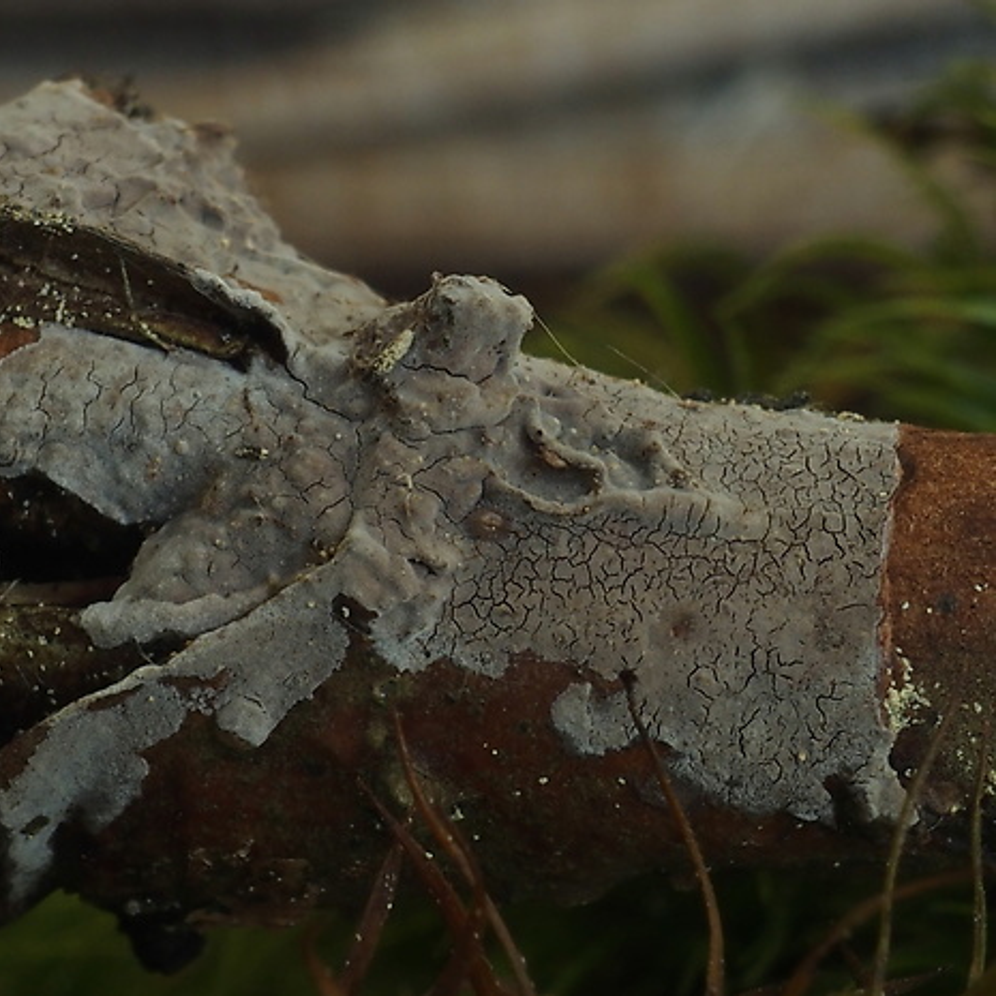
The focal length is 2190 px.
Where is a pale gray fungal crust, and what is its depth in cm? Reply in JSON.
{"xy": [390, 487], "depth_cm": 10.4}
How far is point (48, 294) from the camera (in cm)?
11.0
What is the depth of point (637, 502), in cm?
10.5
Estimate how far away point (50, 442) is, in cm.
10.8
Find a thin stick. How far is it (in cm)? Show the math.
Pixel: (977, 859)
Edge pixels: (975, 982), (984, 718)
Size in the image = sqrt((984 - 975)**2 + (982 - 718)**2) = 264 px
Real size ~ 1.2 cm
Distance from the camera = focal length * real size / size in the image = 2190 * 1.2 / 264 = 10.0 cm
